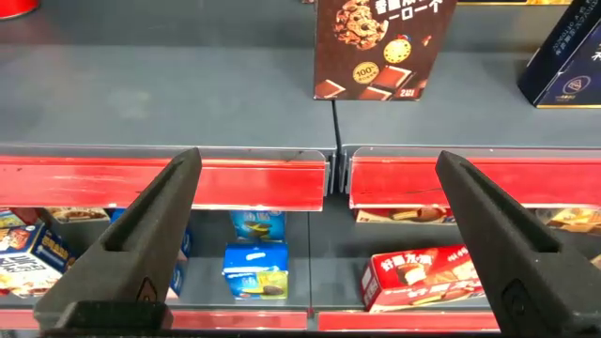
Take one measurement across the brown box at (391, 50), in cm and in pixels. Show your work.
True span ≈ 8.6 cm
Edge pixels: (315, 50), (438, 50)
Span in pixels = 438 - 315 = 123 px
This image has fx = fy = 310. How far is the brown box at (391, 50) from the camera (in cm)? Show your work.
Depth = focal length · true span / span in pixels = 310 · 8.6 / 123 = 21.7 cm
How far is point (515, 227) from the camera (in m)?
0.083
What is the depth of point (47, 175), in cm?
21.7
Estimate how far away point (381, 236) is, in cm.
60.3
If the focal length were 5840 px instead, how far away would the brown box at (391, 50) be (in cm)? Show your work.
Depth = focal length · true span / span in pixels = 5840 · 8.6 / 123 = 408.3 cm
